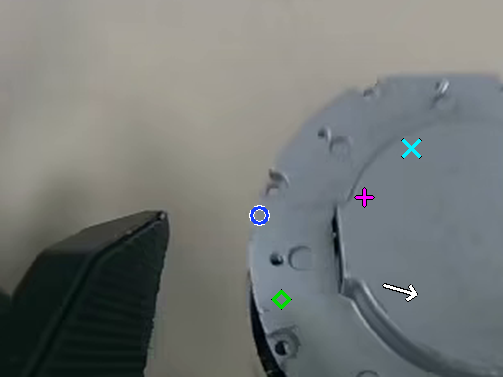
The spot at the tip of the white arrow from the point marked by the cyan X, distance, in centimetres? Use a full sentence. A straight line from the spot at the tip of the white arrow to the point marked by the cyan X would be 3.4 cm long.
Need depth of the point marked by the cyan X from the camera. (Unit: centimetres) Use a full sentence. The distance from the camera to the point marked by the cyan X is 13.4 cm.
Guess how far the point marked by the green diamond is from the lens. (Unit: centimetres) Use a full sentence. The depth of the point marked by the green diamond is 12.4 cm.
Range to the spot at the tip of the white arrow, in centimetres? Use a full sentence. The spot at the tip of the white arrow lies at roughly 11.5 cm from the camera.
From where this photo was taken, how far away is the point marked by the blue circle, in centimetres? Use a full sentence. The distance between the lens and the point marked by the blue circle is 13.4 cm.
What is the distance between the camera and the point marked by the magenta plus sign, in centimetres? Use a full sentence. From the look of it, the point marked by the magenta plus sign is 12.8 cm from the camera.
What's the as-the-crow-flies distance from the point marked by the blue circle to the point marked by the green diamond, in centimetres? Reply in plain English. Straight-line distance, the point marked by the blue circle to the point marked by the green diamond: 1.9 cm.
